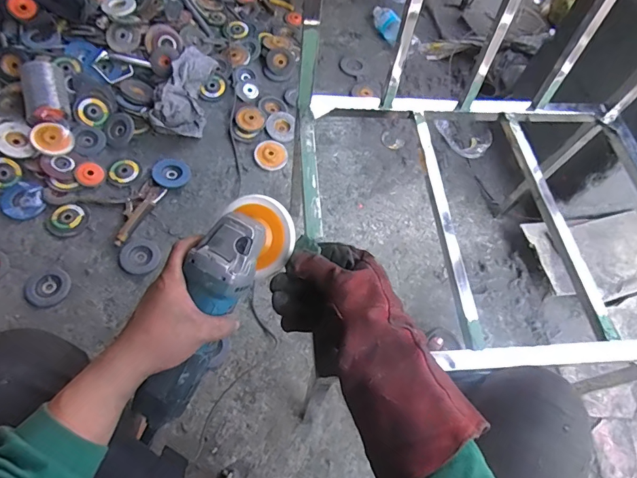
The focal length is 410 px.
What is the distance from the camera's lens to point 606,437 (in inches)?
37.55

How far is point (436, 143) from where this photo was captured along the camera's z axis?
1.288 metres

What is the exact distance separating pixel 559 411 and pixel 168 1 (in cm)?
143.0

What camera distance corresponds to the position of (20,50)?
44.20 inches

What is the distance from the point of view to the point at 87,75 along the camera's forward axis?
3.742 feet

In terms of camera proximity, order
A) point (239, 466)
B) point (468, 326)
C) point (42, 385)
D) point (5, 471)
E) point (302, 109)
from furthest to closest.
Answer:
point (239, 466), point (302, 109), point (468, 326), point (42, 385), point (5, 471)

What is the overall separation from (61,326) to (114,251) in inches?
7.88

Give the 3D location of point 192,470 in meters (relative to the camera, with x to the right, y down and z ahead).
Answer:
(-0.253, 0.465, 0.835)

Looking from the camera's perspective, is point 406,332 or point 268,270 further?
point 268,270

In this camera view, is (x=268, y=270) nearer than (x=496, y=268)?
Yes

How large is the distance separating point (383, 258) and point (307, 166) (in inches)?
20.75

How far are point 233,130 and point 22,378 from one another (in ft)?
2.985

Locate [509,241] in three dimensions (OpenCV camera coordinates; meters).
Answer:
(0.538, 0.007, 1.159)

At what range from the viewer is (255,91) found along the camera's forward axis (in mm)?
1284

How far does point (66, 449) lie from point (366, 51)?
4.584 feet

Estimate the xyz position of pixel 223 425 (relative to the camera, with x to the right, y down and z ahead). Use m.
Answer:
(-0.203, 0.398, 0.882)

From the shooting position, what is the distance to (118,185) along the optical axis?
3.501 ft

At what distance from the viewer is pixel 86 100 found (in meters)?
1.094

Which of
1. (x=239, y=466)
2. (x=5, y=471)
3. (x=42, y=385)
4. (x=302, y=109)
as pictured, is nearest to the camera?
(x=5, y=471)

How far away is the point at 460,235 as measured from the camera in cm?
115.9

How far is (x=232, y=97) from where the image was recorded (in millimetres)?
1255

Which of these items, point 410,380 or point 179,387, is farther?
point 179,387

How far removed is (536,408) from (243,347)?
2.172 ft
